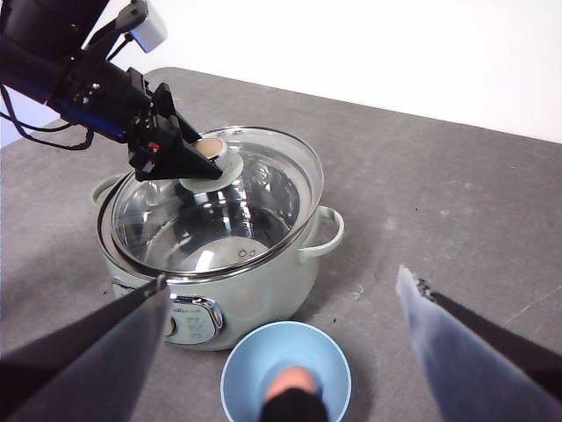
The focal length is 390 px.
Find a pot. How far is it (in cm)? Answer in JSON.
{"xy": [219, 230], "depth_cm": 53.3}
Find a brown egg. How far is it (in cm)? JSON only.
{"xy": [293, 377], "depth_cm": 38.3}
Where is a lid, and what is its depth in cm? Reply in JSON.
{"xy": [170, 228], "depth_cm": 49.7}
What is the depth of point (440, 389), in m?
0.108
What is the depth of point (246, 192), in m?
0.511
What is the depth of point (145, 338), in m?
0.110
